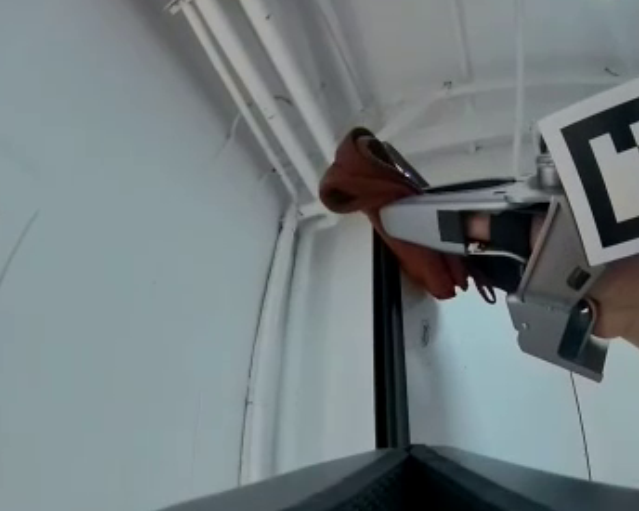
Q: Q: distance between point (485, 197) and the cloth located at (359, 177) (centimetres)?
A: Around 9.0cm.
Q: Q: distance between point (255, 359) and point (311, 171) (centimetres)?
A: Around 108.7cm.
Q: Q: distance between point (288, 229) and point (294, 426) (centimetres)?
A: Around 113.9cm.
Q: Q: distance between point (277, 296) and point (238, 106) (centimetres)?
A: Around 100.0cm.
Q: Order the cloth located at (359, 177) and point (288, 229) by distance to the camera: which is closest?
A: I'd say the cloth located at (359, 177).
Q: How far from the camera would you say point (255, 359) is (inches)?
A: Roughly 52.4in.
